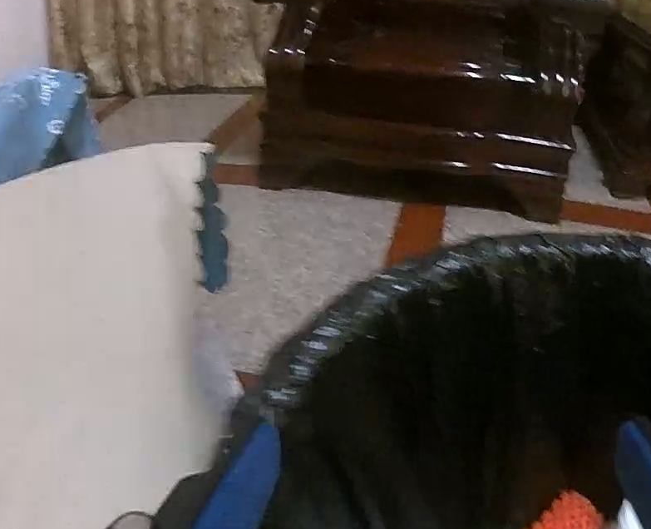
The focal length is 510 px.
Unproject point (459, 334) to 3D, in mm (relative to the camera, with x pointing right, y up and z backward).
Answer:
(69, -36, -257)

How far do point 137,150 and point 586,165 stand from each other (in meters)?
1.425

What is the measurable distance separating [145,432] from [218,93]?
208.4cm

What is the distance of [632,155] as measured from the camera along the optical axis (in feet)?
4.097

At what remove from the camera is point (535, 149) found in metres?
1.111

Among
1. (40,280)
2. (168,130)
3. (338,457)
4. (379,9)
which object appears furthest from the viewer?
(168,130)

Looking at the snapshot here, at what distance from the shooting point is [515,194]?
119.8 cm

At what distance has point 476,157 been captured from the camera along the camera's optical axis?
1169 mm

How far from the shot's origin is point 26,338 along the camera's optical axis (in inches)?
11.04

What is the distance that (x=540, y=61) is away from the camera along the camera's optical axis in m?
1.056

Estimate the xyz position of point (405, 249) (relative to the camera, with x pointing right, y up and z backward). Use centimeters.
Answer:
(17.9, 3.5, -114.7)

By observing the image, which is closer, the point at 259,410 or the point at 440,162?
the point at 259,410

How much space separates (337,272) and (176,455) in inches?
35.05

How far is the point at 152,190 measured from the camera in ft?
1.351

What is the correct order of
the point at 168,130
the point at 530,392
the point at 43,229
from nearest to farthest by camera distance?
1. the point at 530,392
2. the point at 43,229
3. the point at 168,130

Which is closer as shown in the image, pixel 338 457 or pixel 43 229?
pixel 338 457

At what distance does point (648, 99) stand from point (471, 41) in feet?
1.768

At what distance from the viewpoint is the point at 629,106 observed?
1210mm

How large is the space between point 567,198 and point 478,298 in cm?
120.8

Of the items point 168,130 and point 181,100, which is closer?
point 168,130

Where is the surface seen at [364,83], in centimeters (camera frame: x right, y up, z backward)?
(7.7, 42.4, -115.2)

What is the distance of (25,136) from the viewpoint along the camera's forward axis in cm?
72.8

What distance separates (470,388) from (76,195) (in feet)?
1.184
